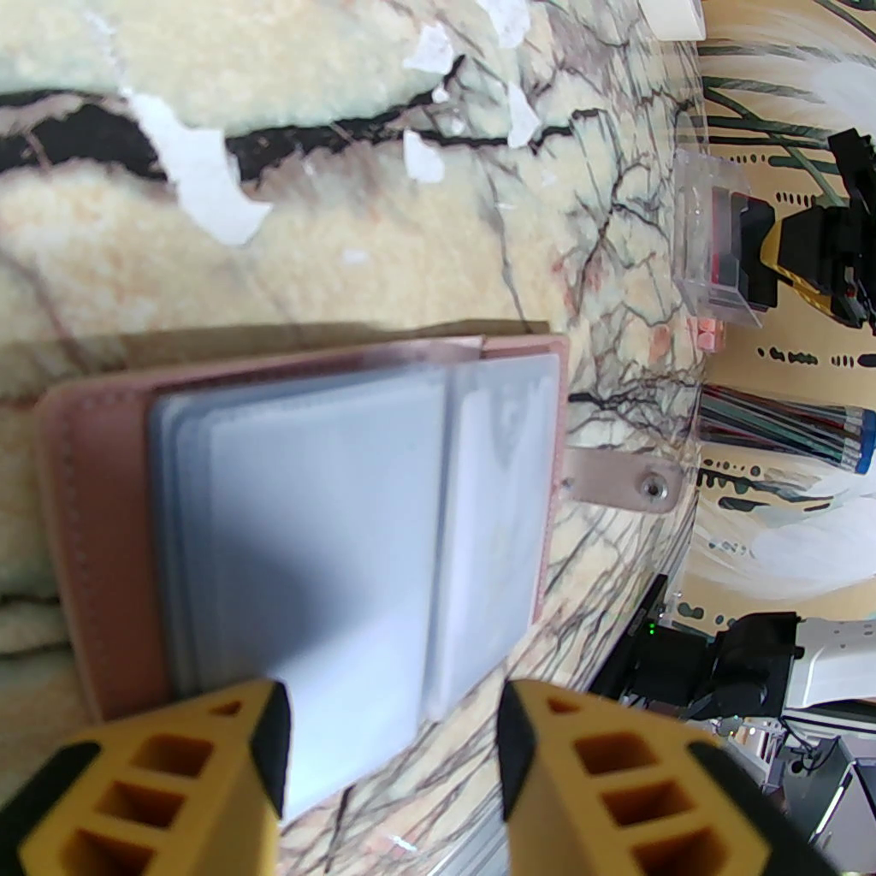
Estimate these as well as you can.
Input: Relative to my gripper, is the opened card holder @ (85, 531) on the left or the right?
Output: left
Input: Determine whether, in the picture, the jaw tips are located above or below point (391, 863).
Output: above
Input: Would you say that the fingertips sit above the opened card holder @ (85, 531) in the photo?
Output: no
